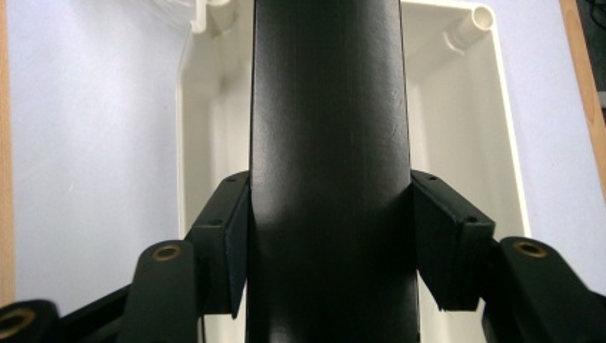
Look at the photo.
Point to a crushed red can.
I can't tell, because I don't see any crushed red can.
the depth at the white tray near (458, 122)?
23.9 cm.
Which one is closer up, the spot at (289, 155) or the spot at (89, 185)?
The spot at (289, 155).
